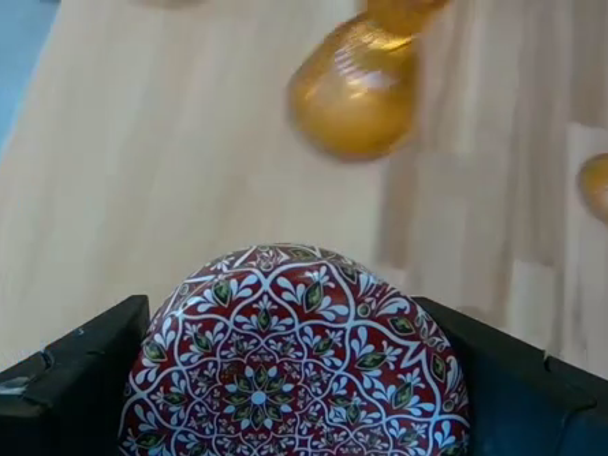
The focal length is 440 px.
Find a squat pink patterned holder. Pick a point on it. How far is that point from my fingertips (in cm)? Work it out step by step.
Where the fingertips would meet: at (280, 327), depth: about 11.0 cm
Squat pink patterned holder: at (295, 393), depth: about 7.4 cm
Ahead = object depth - fingertip depth = 7.4 - 11.0 = -3.6 cm
Right of the fingertips: about -0.1 cm
Down from the fingertips: about 0.5 cm
Distance = sqrt(ahead^2 + right^2 + down^2) = sqrt((-3.6)^2 + (-0.1)^2 + 0.5^2) = 3.6 cm
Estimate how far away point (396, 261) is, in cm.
36.8
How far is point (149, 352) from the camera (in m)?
0.074
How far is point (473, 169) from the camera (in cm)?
39.3
